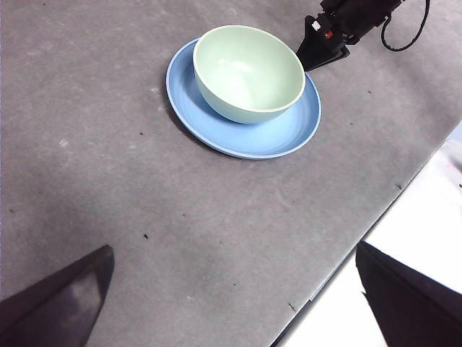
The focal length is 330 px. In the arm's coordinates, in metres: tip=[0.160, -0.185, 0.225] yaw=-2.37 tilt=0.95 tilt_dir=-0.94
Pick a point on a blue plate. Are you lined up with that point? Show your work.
Blue plate: pixel (275, 137)
Spot straight below the gripper: (193, 332)
Gap right in the picture ≈ 0.086 m
Gap up in the picture ≈ 0.223 m
Picture right, in the arm's axes = (cos(yaw), sin(yaw)) = (cos(-2.37), sin(-2.37)) = (-0.717, -0.697)
Picture up, in the arm's axes = (-sin(yaw), cos(yaw)) = (0.697, -0.717)
Move = gap right × picture right + gap up × picture up = 0.086 × (-0.717, -0.697) + 0.223 × (0.697, -0.717) = (0.094, -0.220) m
New position = tip + move = (0.160, -0.185) + (0.094, -0.220) = (0.254, -0.405) m
Distance to move = √(0.094² + (-0.220)²) = 0.239 m
Lined up (within 0.02 m)? 0.239 ≥ 0.02, so no
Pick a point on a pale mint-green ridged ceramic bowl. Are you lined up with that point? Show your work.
Pale mint-green ridged ceramic bowl: pixel (249, 75)
Spot straight below the gripper: (193, 332)
Gap right in the picture ≈ 0.053 m
Gap up in the picture ≈ 0.320 m
Picture right, in the arm's axes = (cos(yaw), sin(yaw)) = (cos(-2.37), sin(-2.37)) = (-0.717, -0.697)
Picture up, in the arm's axes = (-sin(yaw), cos(yaw)) = (0.697, -0.717)
Move = gap right × picture right + gap up × picture up = 0.053 × (-0.717, -0.697) + 0.320 × (0.697, -0.717) = (0.185, -0.266) m
New position = tip + move = (0.160, -0.185) + (0.185, -0.266) = (0.345, -0.451) m
Distance to move = √(0.185² + (-0.266)²) = 0.324 m
Lined up (within 0.02 m)? 0.324 ≥ 0.02, so no
